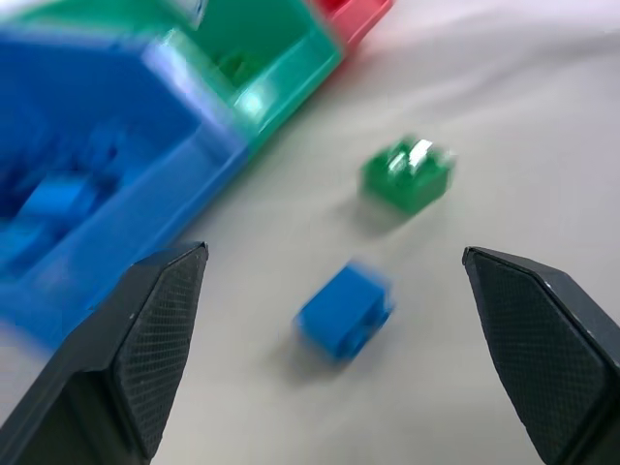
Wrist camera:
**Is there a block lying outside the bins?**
Yes, there are blocks lying on the surface outside the bins.

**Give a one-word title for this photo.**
Sorting

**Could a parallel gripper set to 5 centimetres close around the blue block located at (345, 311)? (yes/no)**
Yes

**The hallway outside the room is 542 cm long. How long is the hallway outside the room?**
The hallway outside the room is 542 cm long.

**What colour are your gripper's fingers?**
Your gripper's fingers are black.

